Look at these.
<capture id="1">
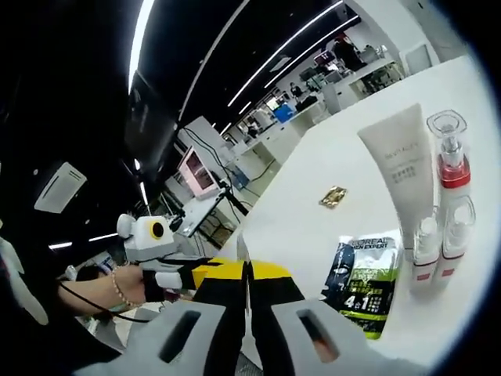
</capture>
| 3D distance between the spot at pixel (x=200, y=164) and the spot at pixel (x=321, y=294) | 664 millimeters |
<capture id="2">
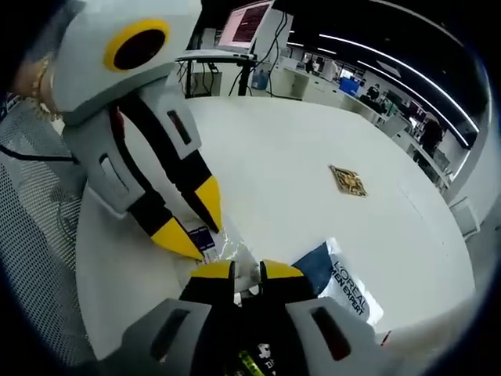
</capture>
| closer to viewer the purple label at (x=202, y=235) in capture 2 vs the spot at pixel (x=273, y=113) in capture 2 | The purple label at (x=202, y=235) in capture 2 |
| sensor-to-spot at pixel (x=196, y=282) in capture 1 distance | 150 millimeters |
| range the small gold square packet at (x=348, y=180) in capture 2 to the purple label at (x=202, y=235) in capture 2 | 236 millimeters |
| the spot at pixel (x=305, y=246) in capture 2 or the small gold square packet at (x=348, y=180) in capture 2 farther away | The small gold square packet at (x=348, y=180) in capture 2 |
